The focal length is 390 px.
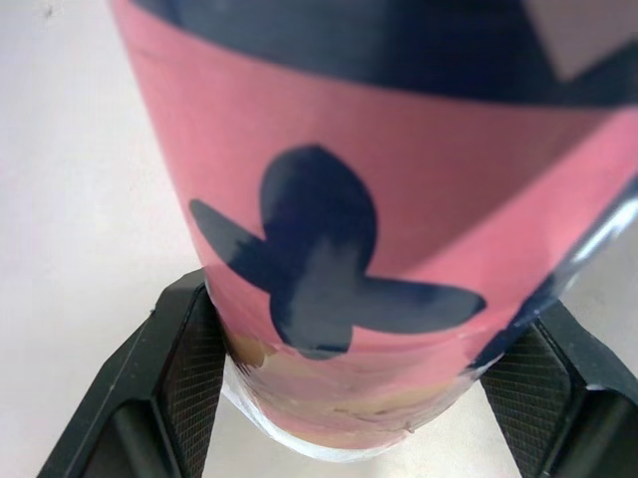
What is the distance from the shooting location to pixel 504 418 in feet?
0.252

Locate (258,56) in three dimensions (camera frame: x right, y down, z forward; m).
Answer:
(-0.007, -0.021, 0.045)

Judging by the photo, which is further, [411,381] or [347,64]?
[411,381]

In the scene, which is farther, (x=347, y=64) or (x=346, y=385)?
(x=346, y=385)

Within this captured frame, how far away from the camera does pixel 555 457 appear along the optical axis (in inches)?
2.52

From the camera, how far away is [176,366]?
0.063m

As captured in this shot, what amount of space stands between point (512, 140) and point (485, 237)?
1.4 centimetres

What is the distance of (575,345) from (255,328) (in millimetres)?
52

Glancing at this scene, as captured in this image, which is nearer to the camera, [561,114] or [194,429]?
[561,114]

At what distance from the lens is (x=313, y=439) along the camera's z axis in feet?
0.273

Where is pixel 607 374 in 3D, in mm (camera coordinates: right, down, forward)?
(43, 21, 59)

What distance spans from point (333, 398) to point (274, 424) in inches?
0.91

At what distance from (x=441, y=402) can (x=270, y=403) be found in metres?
0.033

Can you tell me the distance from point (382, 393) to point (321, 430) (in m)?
0.021

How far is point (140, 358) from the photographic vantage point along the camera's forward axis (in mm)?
63

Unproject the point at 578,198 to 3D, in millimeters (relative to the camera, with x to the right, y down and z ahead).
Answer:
(37, -5, 56)

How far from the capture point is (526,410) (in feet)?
0.230

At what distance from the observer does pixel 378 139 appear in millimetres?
48

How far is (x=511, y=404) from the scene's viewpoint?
0.244 feet

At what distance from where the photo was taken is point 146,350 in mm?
64

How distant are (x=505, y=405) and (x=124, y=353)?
2.79 inches
